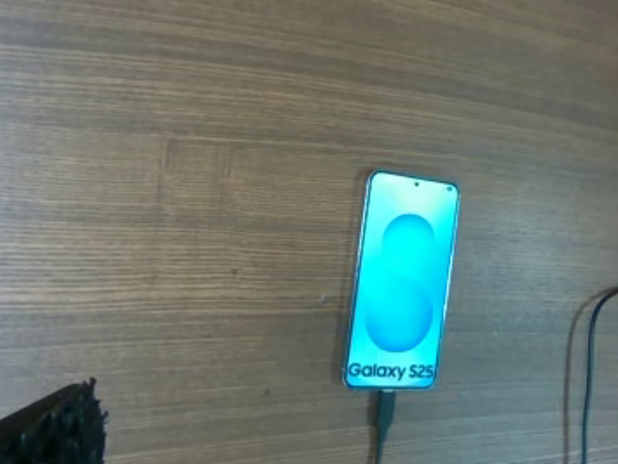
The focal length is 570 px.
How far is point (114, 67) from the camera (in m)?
0.32
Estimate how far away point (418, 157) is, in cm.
40.0
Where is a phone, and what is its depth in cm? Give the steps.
Pixel: (409, 211)
Edge pixels: (389, 388), (415, 176)
Apparent span = √((415 − 389)² + (388 − 176)²) = 214 px
Physical span ≈ 14.5 cm
Depth = focal length × physical span ÷ apparent span = 570 × 14.5 ÷ 214 = 38.6 cm
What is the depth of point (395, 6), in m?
0.39
